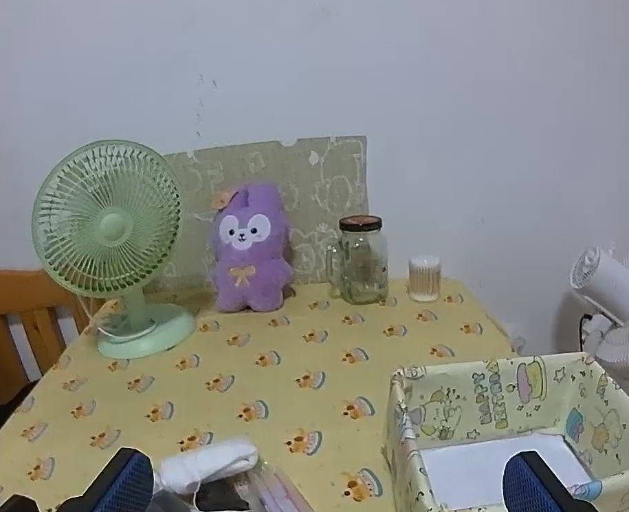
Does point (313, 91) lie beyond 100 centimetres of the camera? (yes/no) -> no
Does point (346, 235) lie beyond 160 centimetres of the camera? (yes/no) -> no
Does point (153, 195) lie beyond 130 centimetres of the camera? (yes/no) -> no
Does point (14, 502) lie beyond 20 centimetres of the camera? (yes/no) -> no
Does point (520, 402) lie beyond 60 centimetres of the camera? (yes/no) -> no
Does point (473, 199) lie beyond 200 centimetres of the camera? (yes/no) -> no
